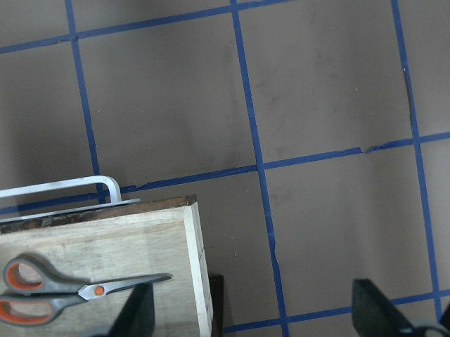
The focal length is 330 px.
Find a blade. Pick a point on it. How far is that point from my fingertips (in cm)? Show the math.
Where the fingertips would meet: pixel (250, 287), depth ≈ 16.0 cm
Blade: pixel (89, 291), depth ≈ 36.8 cm
Ahead = object depth - fingertip depth = 36.8 - 16.0 = 20.8 cm
Right of the fingertips ≈ -16.6 cm
Down from the fingertips ≈ 8.0 cm
Total distance = sqrt(ahead^2 + right^2 + down^2) = sqrt(20.8^2 + (-16.6)^2 + 8.0^2) = 27.8 cm
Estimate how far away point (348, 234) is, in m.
0.50
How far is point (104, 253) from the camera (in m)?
0.37
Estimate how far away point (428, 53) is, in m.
0.49
